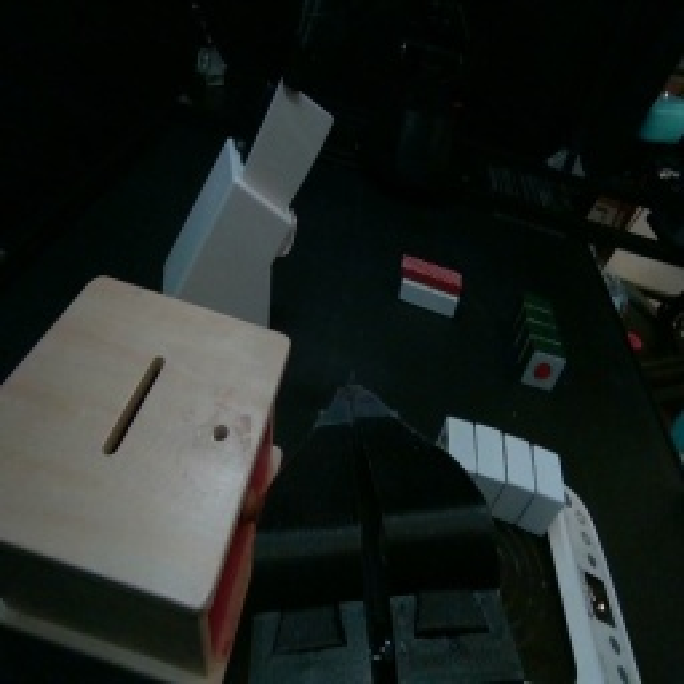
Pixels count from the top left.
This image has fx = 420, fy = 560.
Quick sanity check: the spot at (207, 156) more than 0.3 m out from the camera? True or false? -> true
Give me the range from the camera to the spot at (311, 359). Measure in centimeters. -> 46.1
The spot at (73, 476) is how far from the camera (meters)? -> 0.220
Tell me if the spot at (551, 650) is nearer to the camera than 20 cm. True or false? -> false
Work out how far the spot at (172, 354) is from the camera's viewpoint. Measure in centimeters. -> 27.7
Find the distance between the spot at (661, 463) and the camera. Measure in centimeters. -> 45.3
